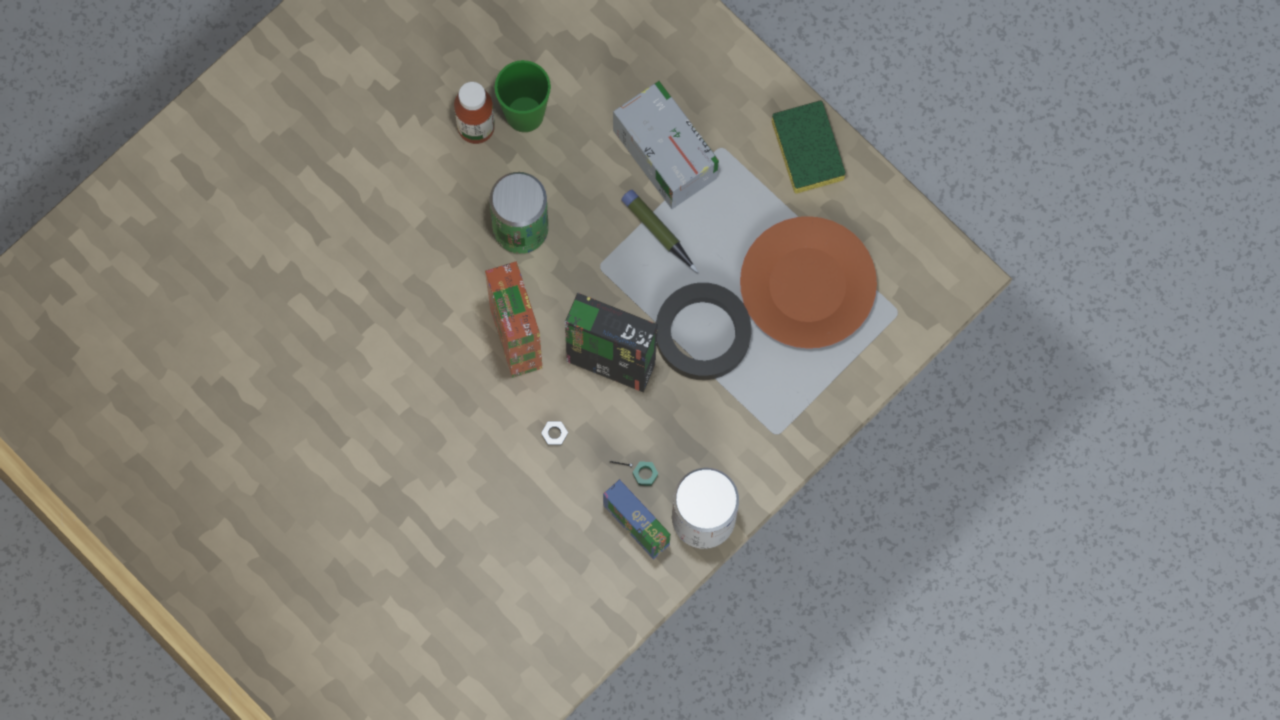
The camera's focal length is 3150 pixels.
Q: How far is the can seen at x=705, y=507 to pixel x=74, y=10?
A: I get 153cm.
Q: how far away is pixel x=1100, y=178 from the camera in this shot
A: Around 453cm.
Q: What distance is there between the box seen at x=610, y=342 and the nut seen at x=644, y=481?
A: approx 21cm
